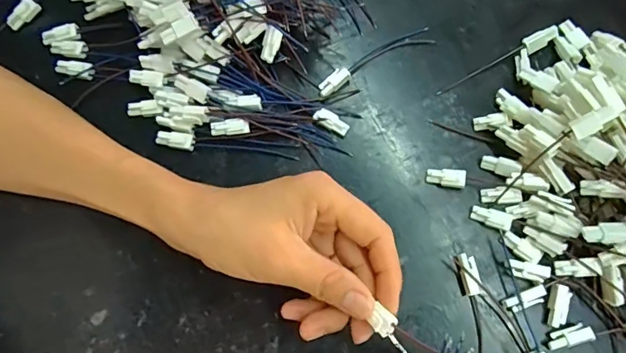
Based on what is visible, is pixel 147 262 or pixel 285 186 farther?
pixel 147 262

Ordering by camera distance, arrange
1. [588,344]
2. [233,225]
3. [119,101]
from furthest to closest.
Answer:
1. [119,101]
2. [588,344]
3. [233,225]

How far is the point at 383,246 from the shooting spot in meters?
0.244

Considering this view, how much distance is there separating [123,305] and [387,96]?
8.55 inches

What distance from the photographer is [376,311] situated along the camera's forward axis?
0.241 m

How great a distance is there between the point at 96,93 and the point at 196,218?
0.480ft

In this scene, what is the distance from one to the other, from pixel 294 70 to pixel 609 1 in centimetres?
24.7

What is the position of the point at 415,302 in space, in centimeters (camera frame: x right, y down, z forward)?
(6.4, 7.8, 29.3)

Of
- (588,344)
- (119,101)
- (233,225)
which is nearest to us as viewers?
(233,225)

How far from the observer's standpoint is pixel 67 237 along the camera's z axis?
0.997 feet

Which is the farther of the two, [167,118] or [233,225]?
[167,118]

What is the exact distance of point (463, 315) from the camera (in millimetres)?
289

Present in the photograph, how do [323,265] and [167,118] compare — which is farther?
[167,118]

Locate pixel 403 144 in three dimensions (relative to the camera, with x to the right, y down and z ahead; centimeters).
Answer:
(6.2, -2.2, 31.6)

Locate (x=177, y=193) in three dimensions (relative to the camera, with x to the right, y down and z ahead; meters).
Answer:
(-0.072, 0.009, 0.258)

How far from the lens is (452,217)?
302 millimetres

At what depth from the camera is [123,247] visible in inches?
11.95

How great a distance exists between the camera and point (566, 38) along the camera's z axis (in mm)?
324

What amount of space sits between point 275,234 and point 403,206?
0.104 meters

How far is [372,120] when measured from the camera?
321 millimetres

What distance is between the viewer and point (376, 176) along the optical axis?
0.311m

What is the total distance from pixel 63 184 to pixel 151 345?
0.354 ft

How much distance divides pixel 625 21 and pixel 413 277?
25.4 centimetres
